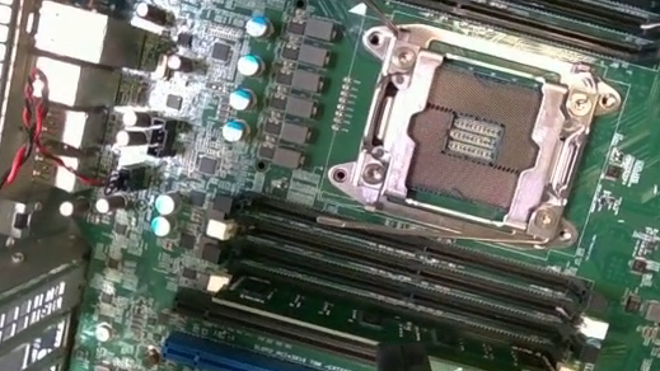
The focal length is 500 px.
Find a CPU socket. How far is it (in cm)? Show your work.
Location: (480, 125)
Edge pixels: (369, 115), (576, 169)
Size in the image = sqrt((576 - 369)^2 + (169 - 115)^2) = 214 px
Physical size ≈ 8.3 cm
Depth = focal length * physical size / size in the image = 500 * 8.3 / 214 = 19.4 cm
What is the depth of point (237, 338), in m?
0.22
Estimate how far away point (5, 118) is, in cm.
17.2
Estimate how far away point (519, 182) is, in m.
0.20
